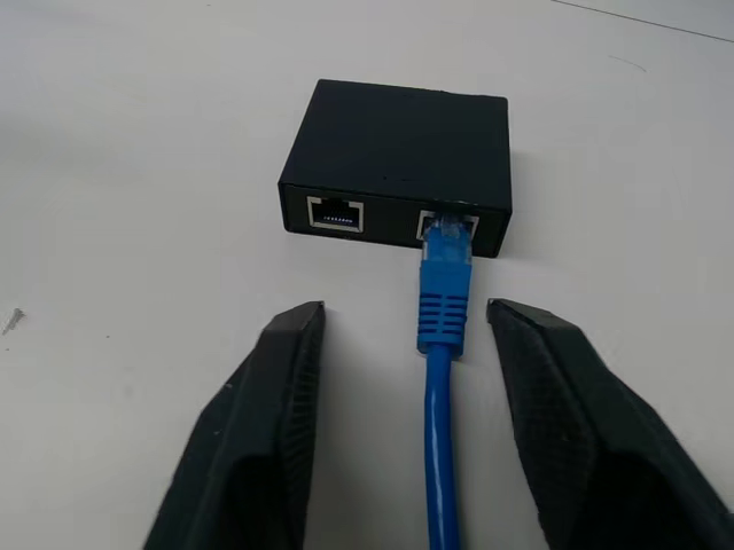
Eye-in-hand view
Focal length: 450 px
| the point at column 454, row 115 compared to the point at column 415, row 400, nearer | The point at column 415, row 400 |
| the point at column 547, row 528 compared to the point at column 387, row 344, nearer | The point at column 547, row 528 |
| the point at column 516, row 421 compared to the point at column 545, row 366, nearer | The point at column 545, row 366 |
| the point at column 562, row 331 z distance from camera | 7.8 cm |
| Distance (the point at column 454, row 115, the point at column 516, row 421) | 8.1 cm |
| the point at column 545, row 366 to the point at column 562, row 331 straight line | 1.0 cm |
